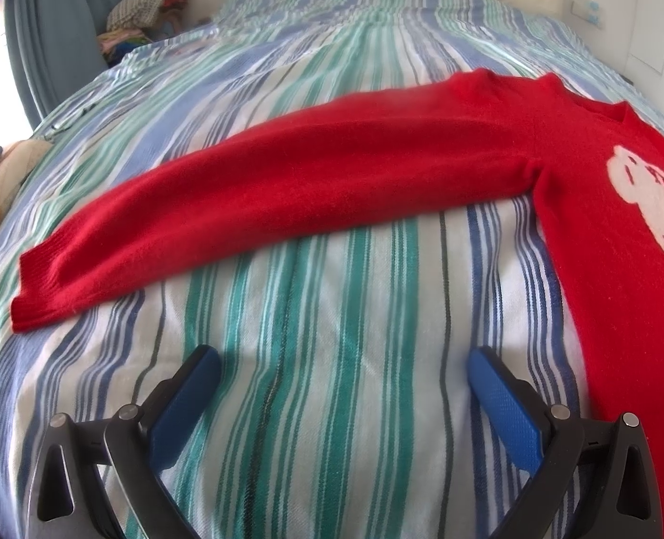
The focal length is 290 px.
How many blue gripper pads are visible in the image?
There are two blue gripper pads visible.
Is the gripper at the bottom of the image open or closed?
Open
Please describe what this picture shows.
A red sweater with a pale design on its front lies on a bed with a blue, green and white striped cover, with two blue-padded gripper fingers in the foreground.
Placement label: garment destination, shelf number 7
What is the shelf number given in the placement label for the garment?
The shelf number given is 7.
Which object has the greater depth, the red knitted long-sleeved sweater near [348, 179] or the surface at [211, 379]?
the red knitted long-sleeved sweater near [348, 179]
